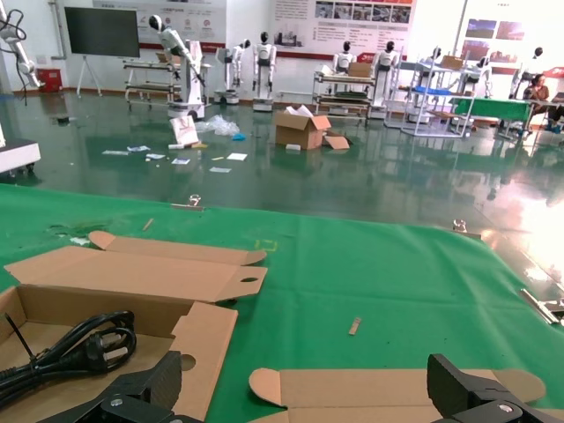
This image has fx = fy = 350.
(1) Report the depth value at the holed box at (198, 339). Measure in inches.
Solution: It's about 13.1in away.
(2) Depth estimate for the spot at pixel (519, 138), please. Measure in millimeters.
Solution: Depth: 5589mm.
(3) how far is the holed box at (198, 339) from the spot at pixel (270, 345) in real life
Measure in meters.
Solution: Just about 0.107m.
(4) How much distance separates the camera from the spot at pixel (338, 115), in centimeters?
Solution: Looks like 588.5cm.
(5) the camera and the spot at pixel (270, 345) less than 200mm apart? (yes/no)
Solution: no
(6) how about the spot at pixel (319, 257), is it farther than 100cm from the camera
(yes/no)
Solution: no
